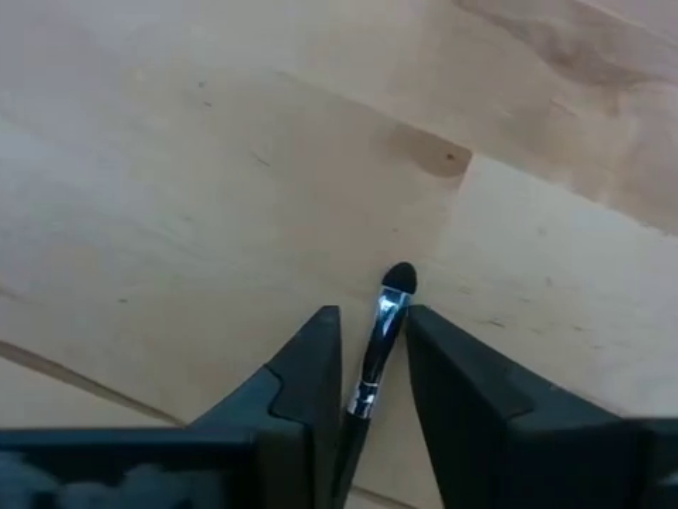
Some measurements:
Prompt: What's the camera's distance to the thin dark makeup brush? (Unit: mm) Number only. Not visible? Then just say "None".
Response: 101

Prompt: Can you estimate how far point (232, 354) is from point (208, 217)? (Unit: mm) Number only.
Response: 31

